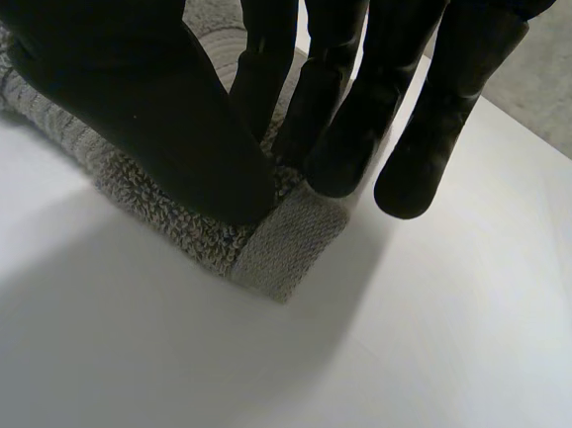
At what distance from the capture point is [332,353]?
19.5 cm

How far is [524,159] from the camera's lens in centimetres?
45.2

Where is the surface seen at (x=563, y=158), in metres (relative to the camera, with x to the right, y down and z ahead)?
(0.369, -0.074, 0.521)

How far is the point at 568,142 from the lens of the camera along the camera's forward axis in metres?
0.536

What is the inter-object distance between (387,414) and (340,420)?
0.027 metres

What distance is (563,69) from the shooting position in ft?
1.660

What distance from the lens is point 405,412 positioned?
0.637ft

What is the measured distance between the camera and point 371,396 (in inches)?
7.53

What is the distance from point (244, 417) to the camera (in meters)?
0.161

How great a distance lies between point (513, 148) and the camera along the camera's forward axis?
46.3 centimetres

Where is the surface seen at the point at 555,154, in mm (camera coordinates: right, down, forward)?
(355, -78, 515)

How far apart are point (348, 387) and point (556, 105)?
526 mm

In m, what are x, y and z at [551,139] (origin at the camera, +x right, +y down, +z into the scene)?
(0.369, -0.103, 0.544)

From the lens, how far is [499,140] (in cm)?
46.2
